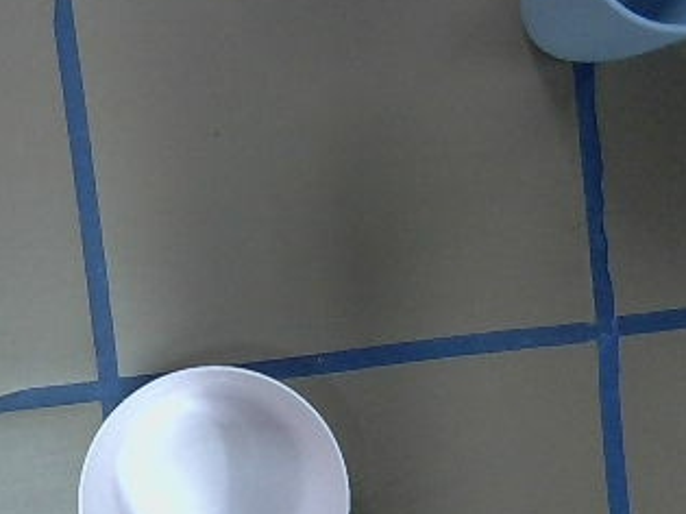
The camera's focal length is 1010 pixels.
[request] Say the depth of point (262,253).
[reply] Approx. 484 mm
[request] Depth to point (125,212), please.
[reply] Approx. 475 mm
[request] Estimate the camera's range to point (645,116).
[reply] Approx. 514 mm
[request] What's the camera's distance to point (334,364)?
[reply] Approx. 487 mm
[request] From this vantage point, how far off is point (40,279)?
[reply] Approx. 468 mm
